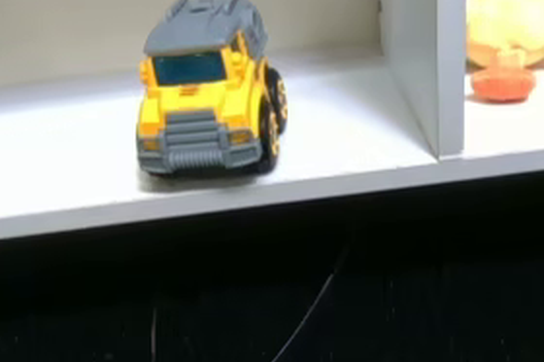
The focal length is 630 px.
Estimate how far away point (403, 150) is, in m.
0.306
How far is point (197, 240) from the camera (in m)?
0.431
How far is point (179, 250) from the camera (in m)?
0.426
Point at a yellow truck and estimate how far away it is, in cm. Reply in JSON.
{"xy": [210, 125], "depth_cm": 27.7}
